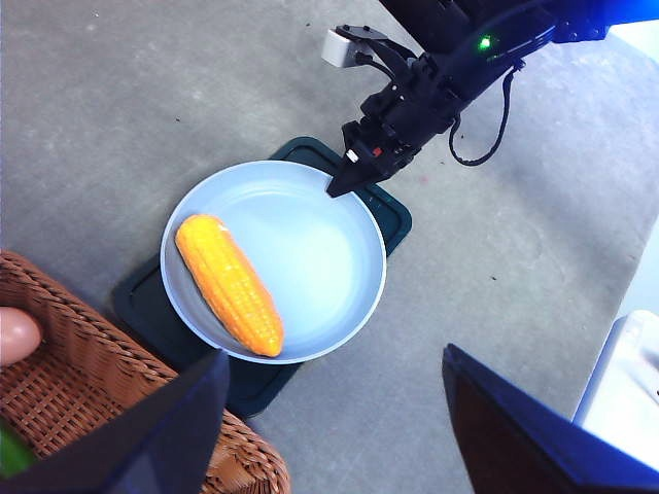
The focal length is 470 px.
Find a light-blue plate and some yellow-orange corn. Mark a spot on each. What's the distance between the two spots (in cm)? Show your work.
Light-blue plate: at (314, 246), depth ≈ 47.0 cm
Yellow-orange corn: at (224, 277), depth ≈ 39.9 cm
Offset across the image ≈ 7.8 cm
Depth offset = 47.0 − 39.9 = 7.1 cm
Total distance = √(offset across the image² + depth offset²) = √(7.8² + 7.1²) = 10.5 cm
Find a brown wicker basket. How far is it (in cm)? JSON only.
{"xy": [90, 371], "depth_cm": 36.1}
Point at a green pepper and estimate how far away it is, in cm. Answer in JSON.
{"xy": [16, 457], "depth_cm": 31.2}
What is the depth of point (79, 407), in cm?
35.9
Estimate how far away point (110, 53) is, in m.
0.541
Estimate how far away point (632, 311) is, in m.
0.512
